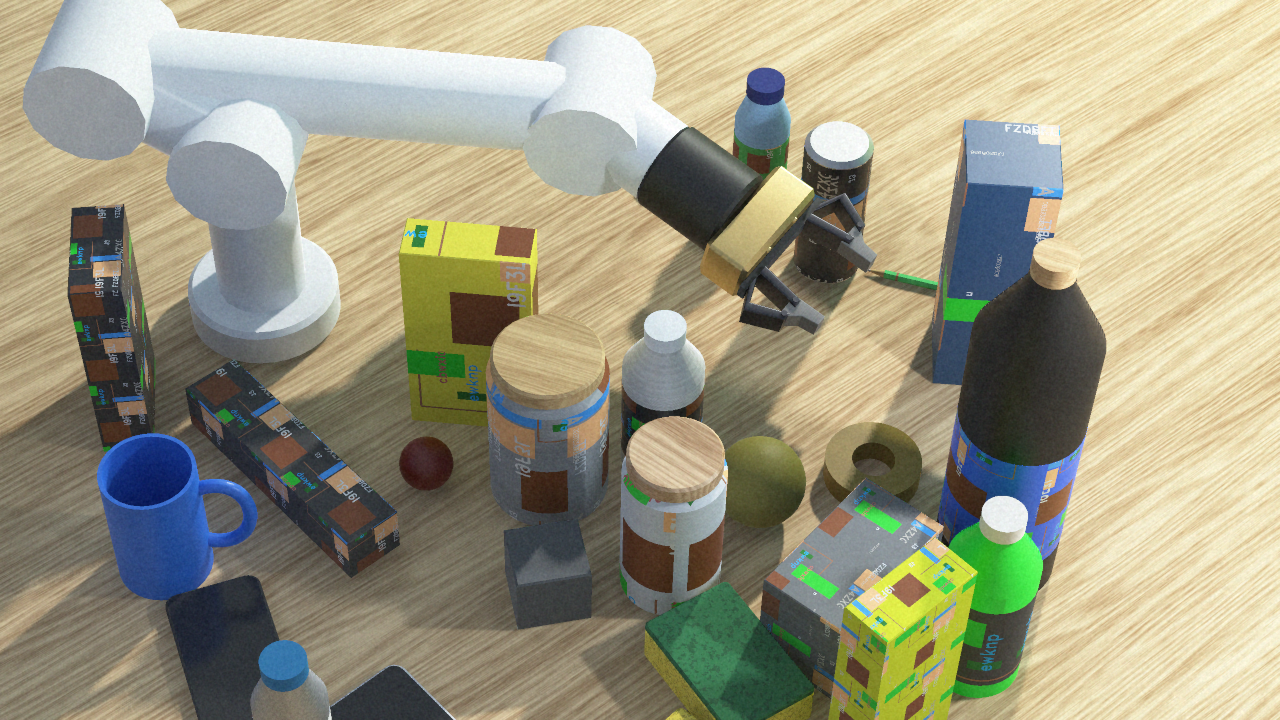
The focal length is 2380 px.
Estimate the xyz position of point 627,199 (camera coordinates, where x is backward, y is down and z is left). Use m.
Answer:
(-1.966, -0.132, 0.010)

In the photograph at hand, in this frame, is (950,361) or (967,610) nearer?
(967,610)

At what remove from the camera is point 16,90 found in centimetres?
204.0

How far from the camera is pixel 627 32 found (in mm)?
2106

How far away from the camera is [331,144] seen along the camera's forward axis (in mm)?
2003

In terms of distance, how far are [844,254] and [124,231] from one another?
530 mm

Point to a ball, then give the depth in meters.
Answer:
[763, 482], 1.694 meters

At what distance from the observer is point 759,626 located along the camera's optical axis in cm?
163.8

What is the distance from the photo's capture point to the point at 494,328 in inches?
67.56

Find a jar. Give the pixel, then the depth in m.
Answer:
(671, 513), 1.593 m

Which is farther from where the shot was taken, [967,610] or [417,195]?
[417,195]

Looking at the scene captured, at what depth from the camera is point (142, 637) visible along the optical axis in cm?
166.6

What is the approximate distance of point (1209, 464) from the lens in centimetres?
178.9

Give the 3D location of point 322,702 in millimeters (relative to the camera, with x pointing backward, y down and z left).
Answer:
(-1509, 217, 201)

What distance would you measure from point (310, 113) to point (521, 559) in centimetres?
36.0

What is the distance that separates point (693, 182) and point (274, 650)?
19.47 inches

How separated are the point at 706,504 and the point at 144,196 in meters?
0.62

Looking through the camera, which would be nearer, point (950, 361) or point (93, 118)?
point (93, 118)

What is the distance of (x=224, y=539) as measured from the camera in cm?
168.9
